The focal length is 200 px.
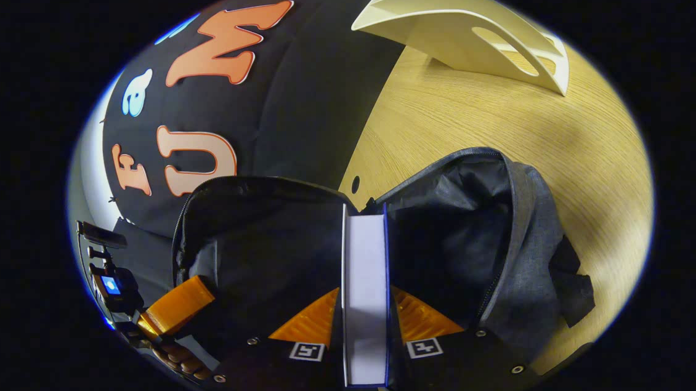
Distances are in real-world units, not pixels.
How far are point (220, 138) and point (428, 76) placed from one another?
586mm

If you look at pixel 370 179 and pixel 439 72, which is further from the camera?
pixel 370 179

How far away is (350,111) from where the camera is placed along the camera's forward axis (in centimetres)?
55.8

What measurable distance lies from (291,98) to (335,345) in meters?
0.591

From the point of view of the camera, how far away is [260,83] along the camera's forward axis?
0.419 m

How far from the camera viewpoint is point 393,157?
426 millimetres

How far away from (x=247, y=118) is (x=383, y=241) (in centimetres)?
55.2

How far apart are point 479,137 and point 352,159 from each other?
0.497 metres

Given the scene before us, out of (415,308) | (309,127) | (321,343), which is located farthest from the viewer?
(309,127)

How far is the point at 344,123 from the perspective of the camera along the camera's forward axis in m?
0.584

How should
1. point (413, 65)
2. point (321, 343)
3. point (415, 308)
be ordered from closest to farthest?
point (321, 343) → point (415, 308) → point (413, 65)

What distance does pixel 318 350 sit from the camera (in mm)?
55

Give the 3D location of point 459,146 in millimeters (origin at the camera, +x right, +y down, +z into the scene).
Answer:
(158, -84, 244)

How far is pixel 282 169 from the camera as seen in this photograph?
25.38 inches

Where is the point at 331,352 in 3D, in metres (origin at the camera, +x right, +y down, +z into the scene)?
(-0.008, 0.075, 0.058)

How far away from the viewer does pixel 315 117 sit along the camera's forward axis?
544 mm

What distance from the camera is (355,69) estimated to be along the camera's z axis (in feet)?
1.505

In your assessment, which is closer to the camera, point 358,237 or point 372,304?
point 372,304

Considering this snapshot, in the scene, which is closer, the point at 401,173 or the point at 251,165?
the point at 401,173

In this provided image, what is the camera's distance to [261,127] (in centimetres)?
51.8

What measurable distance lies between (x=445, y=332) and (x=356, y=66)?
0.628 m

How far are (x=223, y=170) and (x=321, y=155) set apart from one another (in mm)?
344

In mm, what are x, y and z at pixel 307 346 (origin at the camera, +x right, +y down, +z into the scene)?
(-18, 70, 57)
